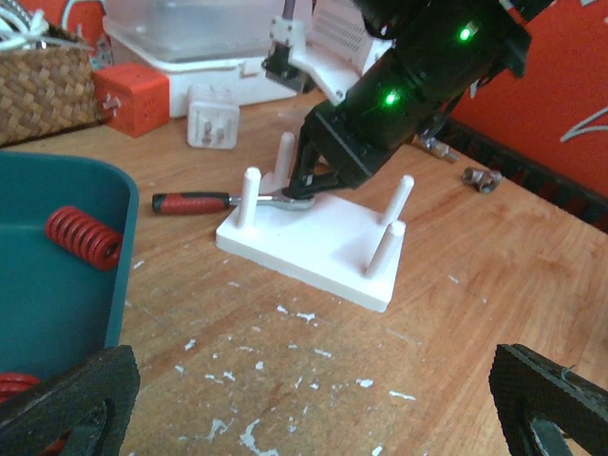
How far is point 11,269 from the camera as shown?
25.8cm

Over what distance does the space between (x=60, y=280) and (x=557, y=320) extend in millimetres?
428

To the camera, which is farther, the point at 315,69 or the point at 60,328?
the point at 315,69

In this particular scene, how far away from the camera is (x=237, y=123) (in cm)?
43.0

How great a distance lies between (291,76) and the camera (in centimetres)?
28.9

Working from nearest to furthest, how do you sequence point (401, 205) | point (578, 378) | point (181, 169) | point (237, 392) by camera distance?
point (578, 378)
point (237, 392)
point (401, 205)
point (181, 169)

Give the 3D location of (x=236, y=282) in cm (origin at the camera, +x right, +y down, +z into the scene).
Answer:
(-6.0, 4.0, 30.0)

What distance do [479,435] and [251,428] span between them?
0.154 m

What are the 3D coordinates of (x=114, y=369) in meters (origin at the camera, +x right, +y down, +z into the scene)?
(-0.046, 0.032, 0.086)

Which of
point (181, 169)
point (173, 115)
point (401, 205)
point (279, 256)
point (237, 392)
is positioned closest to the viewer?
point (237, 392)

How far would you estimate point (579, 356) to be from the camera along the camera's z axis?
324 millimetres

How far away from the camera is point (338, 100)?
27.3 cm

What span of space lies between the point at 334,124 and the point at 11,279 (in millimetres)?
249

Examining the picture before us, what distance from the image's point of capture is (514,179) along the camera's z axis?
0.629 metres

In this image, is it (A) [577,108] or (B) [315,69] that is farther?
(A) [577,108]

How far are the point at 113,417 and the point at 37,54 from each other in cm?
37.9

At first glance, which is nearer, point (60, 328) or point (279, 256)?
point (60, 328)

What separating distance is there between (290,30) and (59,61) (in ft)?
0.780

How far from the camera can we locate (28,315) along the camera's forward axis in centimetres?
23.6

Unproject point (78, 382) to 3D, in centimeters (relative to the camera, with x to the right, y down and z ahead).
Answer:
(-4.6, 3.0, 7.3)

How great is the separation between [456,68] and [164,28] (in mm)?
339

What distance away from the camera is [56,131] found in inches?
14.92

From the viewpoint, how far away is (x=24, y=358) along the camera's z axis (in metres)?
0.217
